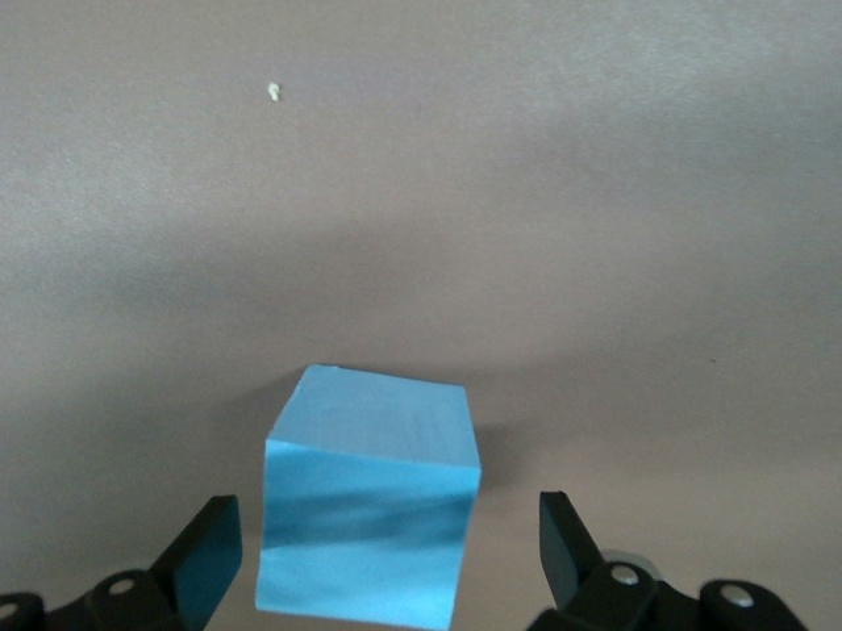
gap fingertips the blue block @ [369, 519]: 2.3 cm
